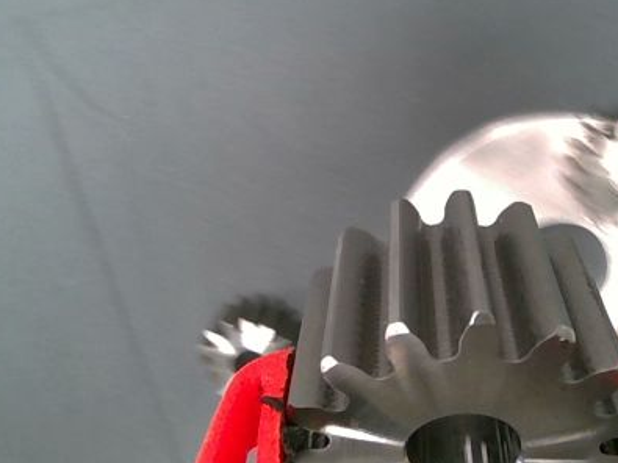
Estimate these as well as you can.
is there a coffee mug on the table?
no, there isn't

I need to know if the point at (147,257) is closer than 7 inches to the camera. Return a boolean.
false

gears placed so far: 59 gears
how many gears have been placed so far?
59 gears have been placed so far.

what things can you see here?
a big metal gear up close, a small blurry gear, a round silver plate with holes, and a red gripper finger, all over a grey surface.

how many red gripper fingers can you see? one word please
one

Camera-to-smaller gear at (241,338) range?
The smaller gear at (241,338) sits about 11.1 inches away.

